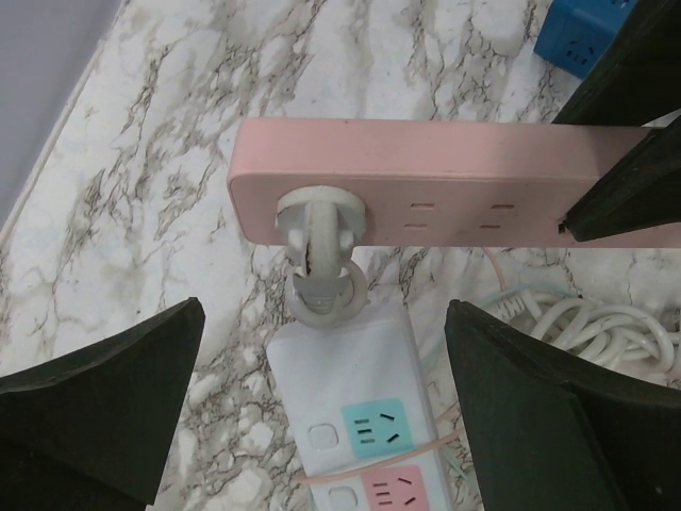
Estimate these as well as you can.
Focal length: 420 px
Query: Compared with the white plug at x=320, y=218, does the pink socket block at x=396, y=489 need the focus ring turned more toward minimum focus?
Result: no
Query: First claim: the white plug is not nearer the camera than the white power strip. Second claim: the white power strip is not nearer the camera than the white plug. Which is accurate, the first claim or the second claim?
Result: the second claim
